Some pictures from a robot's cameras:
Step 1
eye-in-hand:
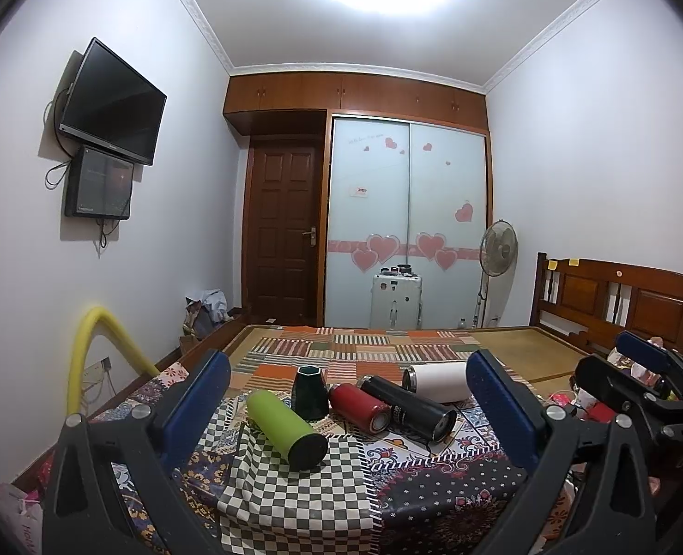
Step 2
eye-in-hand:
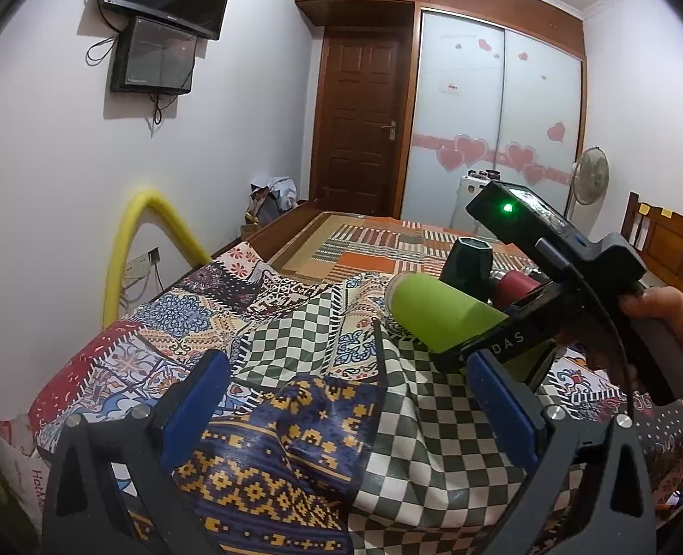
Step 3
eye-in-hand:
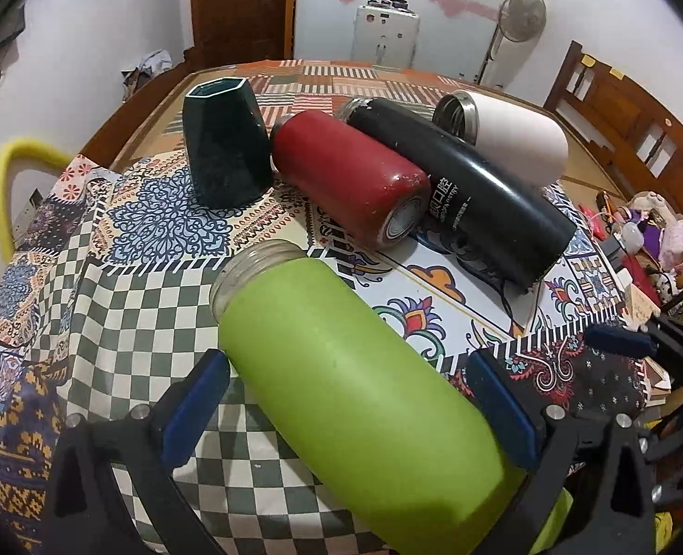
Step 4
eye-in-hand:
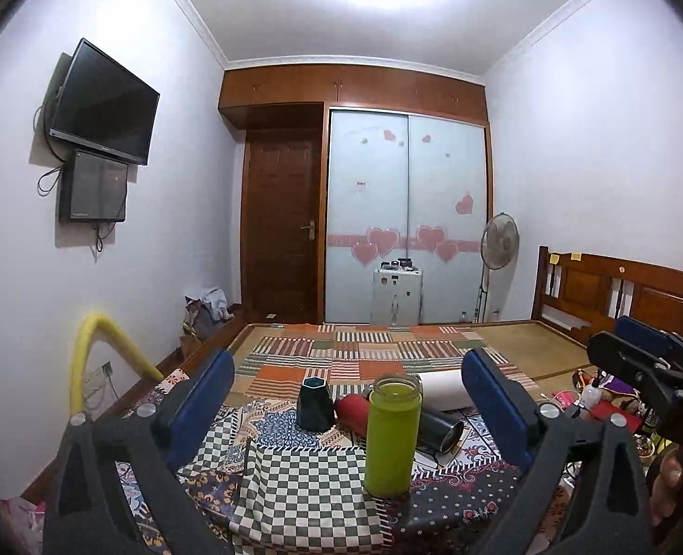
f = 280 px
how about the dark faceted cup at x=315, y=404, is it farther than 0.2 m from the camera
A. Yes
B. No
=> A
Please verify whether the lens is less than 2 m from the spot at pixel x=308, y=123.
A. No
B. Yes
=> A
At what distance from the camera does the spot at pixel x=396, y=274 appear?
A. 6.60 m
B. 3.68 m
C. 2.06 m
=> C
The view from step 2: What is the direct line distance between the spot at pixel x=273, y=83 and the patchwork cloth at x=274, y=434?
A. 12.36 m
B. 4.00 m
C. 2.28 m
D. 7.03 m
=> C
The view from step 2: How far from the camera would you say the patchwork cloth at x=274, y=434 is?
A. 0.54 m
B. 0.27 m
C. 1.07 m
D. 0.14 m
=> D
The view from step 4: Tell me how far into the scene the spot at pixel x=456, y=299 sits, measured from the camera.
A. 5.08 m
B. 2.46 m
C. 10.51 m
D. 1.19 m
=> B
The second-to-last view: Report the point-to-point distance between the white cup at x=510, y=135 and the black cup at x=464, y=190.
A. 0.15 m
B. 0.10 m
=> B
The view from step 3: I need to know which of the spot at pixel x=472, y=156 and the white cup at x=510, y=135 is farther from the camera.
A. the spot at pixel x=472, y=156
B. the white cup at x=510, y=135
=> B
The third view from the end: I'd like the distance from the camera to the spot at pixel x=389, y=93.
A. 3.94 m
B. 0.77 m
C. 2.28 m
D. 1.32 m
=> C
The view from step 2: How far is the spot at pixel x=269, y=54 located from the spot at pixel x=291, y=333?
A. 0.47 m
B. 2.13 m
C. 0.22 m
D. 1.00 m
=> B
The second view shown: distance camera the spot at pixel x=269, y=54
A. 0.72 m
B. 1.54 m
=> B
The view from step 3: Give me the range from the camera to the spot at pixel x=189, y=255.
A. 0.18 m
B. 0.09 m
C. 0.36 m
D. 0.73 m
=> A
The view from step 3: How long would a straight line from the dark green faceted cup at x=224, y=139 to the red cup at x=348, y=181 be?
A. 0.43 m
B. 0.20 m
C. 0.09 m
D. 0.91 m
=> C
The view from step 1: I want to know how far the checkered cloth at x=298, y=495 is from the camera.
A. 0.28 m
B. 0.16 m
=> A
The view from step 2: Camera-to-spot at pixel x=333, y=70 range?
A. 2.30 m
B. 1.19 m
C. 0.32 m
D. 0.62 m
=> A
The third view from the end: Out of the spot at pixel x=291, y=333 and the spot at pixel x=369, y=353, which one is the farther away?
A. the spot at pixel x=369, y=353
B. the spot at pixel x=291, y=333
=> B
